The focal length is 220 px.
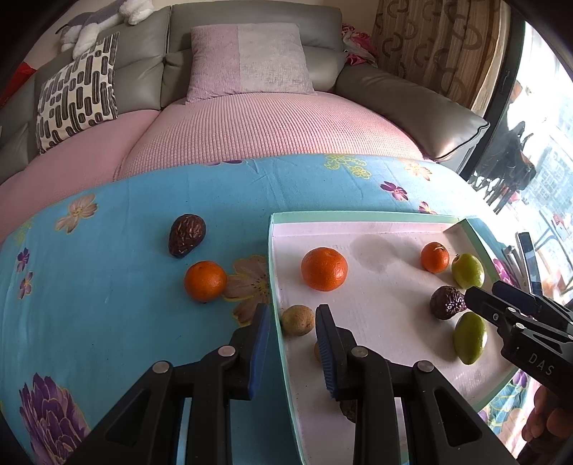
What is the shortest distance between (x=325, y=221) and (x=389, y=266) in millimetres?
84

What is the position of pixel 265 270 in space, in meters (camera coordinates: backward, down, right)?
(-0.202, 0.017, -0.023)

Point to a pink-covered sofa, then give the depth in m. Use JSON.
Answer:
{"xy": [269, 125], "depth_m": 0.384}

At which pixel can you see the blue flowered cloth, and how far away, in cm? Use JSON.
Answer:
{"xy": [107, 322], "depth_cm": 14.3}

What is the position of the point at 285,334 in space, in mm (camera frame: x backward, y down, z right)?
(-163, 65, -3)

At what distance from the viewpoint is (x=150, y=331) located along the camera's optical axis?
0.150 meters

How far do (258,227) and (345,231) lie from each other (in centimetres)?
9.4

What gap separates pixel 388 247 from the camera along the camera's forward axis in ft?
0.762

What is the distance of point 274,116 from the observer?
1.346 feet

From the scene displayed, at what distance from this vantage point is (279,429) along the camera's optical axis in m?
0.121

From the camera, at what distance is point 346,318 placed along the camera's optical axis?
7.00 inches

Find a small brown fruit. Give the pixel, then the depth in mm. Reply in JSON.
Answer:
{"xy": [297, 319], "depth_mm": 152}

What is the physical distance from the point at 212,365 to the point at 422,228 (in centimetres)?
28.3

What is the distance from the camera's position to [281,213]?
20.2 cm

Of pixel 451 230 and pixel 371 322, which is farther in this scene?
pixel 451 230

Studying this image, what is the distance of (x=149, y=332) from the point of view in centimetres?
14.9

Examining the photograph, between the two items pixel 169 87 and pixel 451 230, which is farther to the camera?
pixel 169 87

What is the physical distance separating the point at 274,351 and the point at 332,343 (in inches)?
3.45

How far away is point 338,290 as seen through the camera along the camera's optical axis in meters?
0.193

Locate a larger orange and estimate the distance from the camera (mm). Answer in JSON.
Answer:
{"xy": [323, 268], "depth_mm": 170}

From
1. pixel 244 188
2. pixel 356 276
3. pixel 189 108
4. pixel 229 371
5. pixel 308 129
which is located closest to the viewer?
pixel 229 371
